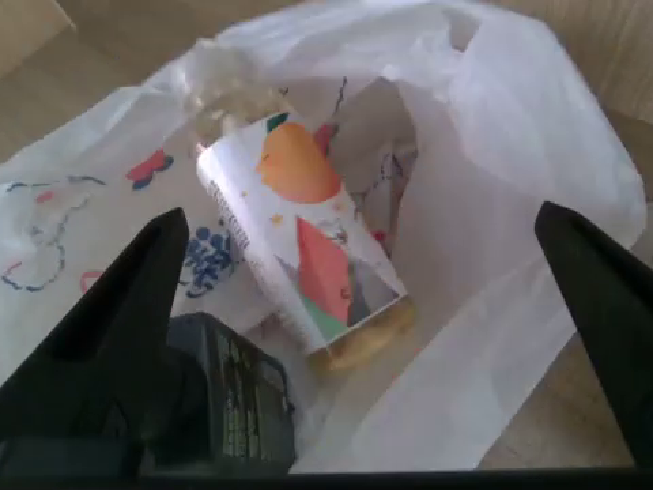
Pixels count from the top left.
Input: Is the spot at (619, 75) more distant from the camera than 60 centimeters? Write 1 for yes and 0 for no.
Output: 0
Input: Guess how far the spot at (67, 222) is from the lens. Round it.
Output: 22 centimeters
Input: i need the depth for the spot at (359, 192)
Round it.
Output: 28 centimeters
